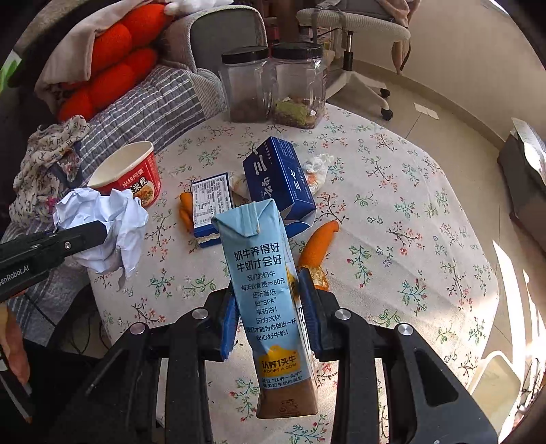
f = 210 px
farther from lens, pixel x=275, y=371 or pixel x=325, y=134: Pixel x=325, y=134.
farther from lens, pixel x=121, y=156 or pixel x=416, y=141: Pixel x=416, y=141.
farther from lens, pixel x=240, y=377 or pixel x=200, y=115: Pixel x=200, y=115.
viewer distance to pixel x=177, y=310: 21.9 cm.
real distance pixel x=177, y=310 to pixel x=275, y=371: 18.6 cm.
line length pixel x=200, y=115 to pixel x=325, y=134: 27.8 cm.
